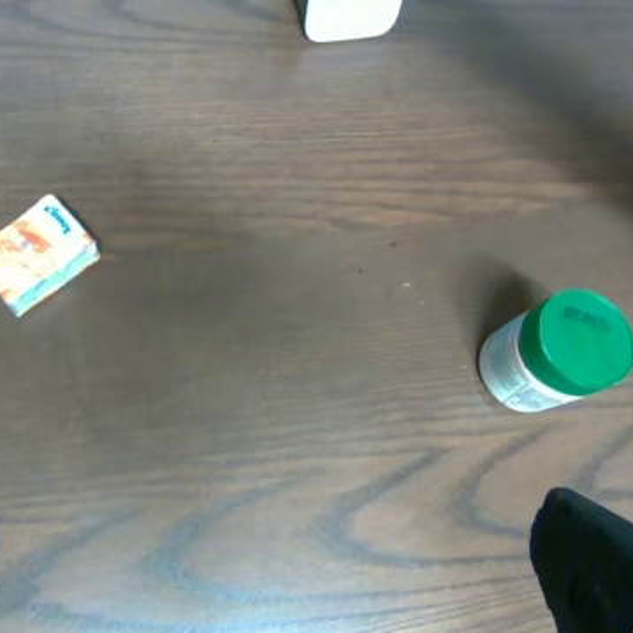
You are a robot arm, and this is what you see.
sideways alignment to the bottle at (558, 354) ... 7.3 inches right
fingers to the bottle at (558, 354) forward along the approach axis ... 9.3 inches
